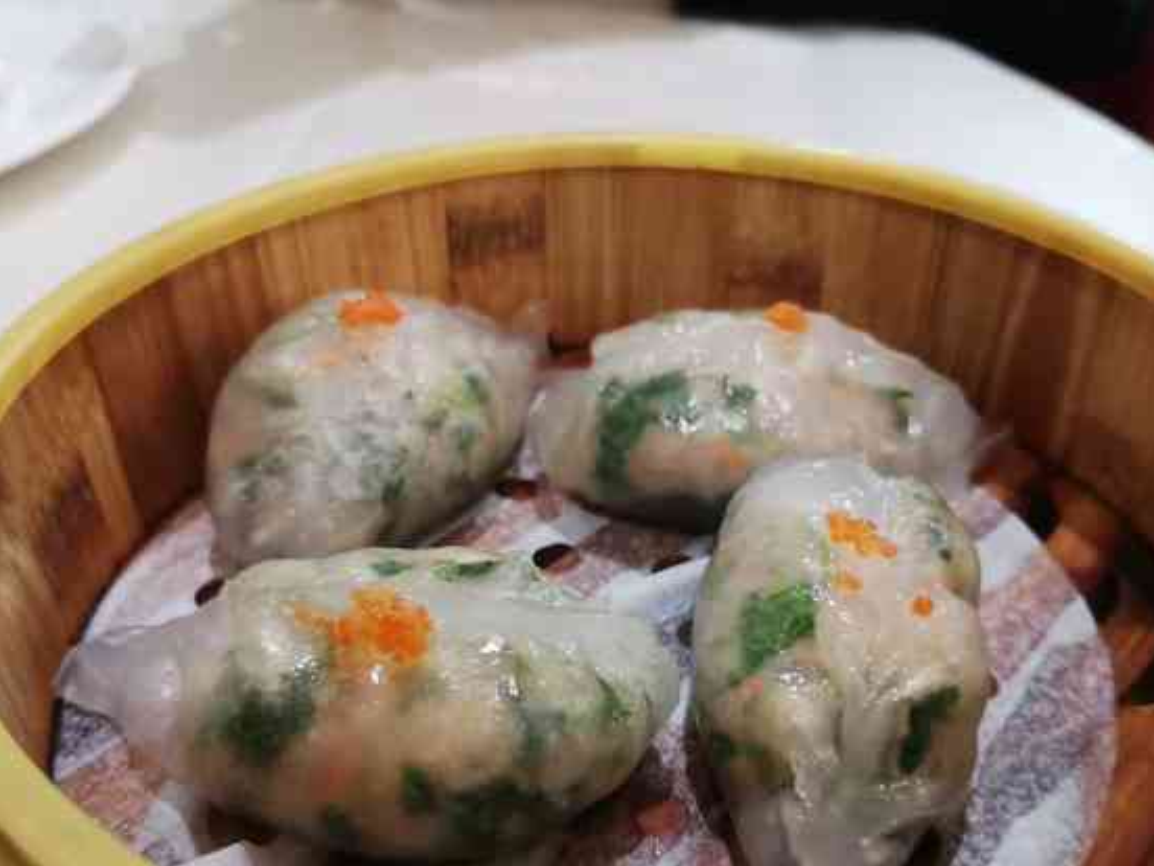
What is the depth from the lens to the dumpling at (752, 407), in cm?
16.6
